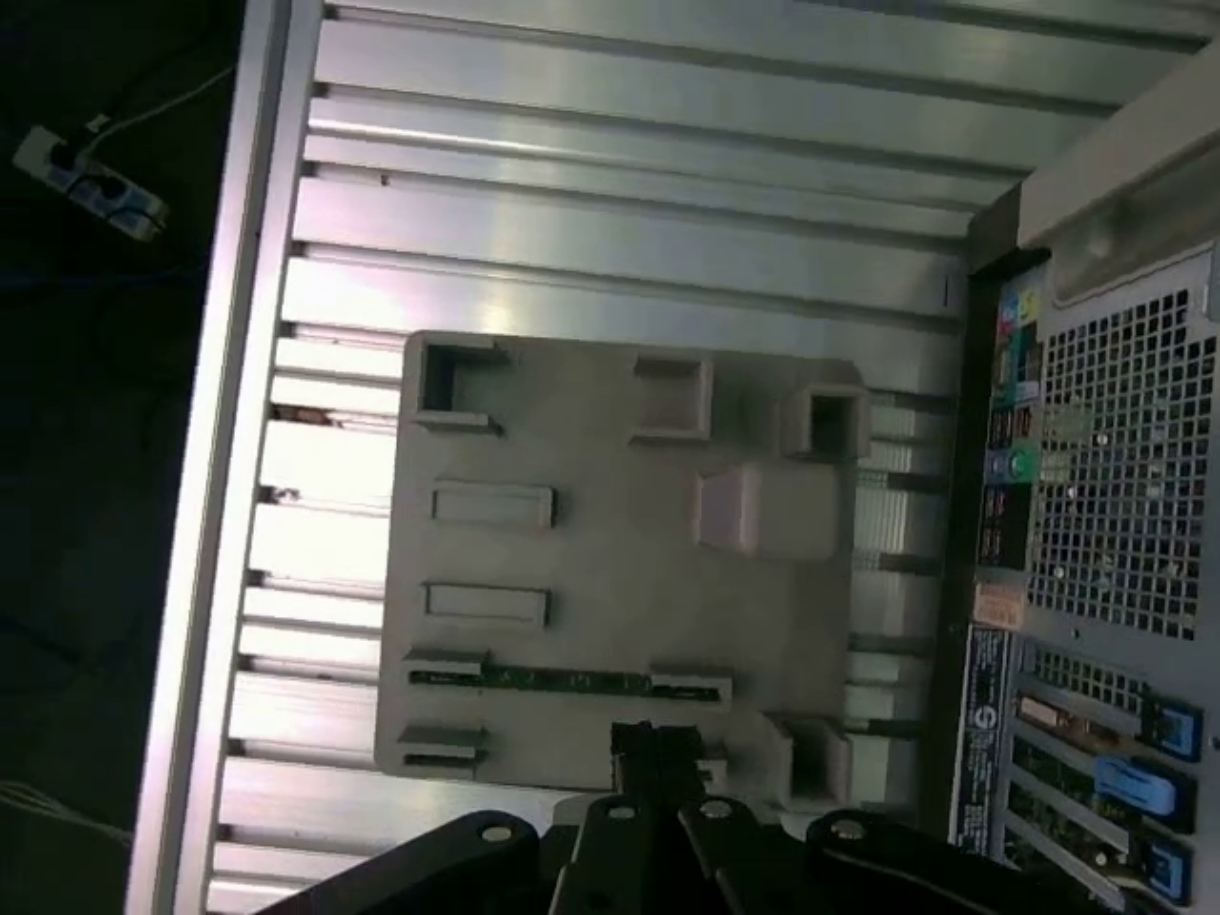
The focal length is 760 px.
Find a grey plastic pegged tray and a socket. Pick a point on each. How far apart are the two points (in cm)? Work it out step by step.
Grey plastic pegged tray: pixel (620, 523), depth ≈ 35.2 cm
Socket: pixel (128, 208), depth ≈ 116.3 cm
Gap across the image ≈ 86.5 cm
Depth gap = 116.3 − 35.2 = 81.1 cm
Straight-line distance = √(gap across the image² + depth gap²) = √(86.5² + 81.1²) = 118.6 cm
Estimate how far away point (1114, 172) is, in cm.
25.6
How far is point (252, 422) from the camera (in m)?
0.357
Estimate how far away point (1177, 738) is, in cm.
21.9
